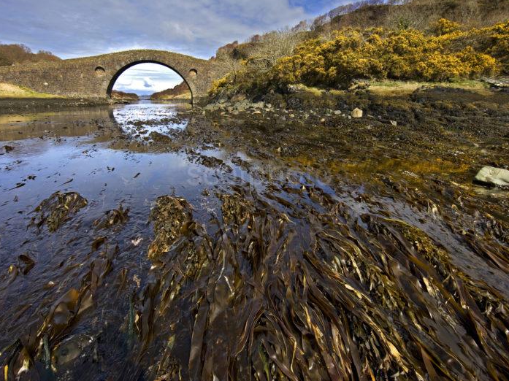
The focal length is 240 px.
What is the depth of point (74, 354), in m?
1.885
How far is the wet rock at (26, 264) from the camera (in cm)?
278.1
